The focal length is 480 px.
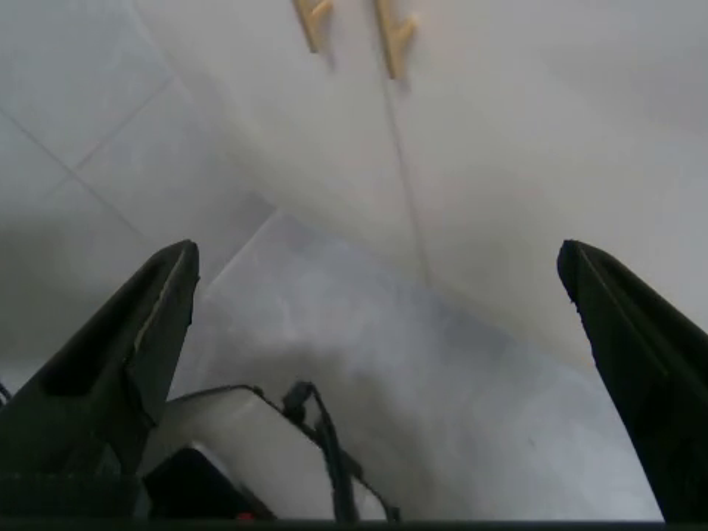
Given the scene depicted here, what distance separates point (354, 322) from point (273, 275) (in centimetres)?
21.1

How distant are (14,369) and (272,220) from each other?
20.70 inches

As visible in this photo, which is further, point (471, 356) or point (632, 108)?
point (471, 356)

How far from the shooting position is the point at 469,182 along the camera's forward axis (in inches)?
14.82

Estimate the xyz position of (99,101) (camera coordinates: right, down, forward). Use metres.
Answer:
(-0.346, -0.224, 0.648)

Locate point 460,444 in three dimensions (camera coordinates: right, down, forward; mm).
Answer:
(165, 278, 748)

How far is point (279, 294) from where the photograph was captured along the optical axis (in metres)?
0.97

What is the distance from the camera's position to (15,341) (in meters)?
0.75

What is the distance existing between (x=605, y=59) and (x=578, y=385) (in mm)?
608

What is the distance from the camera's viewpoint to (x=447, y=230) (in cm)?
47.0

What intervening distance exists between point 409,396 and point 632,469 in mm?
327

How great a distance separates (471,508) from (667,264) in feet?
1.76

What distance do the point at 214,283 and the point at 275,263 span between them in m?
0.13

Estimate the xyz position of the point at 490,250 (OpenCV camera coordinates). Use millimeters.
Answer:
(126, -14, 448)

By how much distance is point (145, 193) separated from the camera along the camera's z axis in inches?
30.35

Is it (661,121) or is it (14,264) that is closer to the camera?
(661,121)

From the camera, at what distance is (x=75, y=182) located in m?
0.67

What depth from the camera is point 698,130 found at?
22.4 centimetres

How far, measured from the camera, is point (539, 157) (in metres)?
0.30

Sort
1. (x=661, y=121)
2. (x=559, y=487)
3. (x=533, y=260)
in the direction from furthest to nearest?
(x=559, y=487) → (x=533, y=260) → (x=661, y=121)

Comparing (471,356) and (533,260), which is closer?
(533,260)

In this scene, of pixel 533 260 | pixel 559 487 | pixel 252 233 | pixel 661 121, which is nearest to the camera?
pixel 661 121

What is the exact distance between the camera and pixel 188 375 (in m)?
0.97
